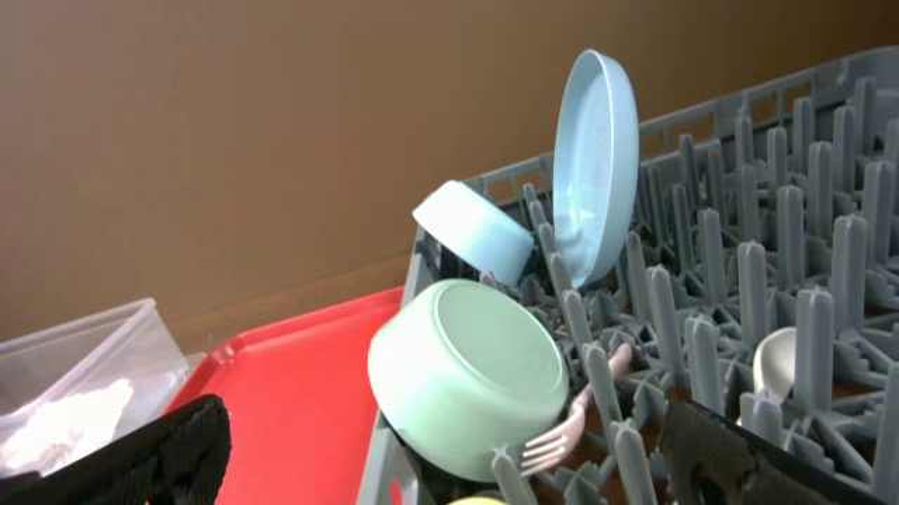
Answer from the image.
How far left/right must the TCP travel to sit in line with the fork located at [554, 442], in m?
right 0.052 metres
How far forward must the end effector still travel before its fingertips come level with the fork located at [554, 442], in m?
approximately 0.088 metres
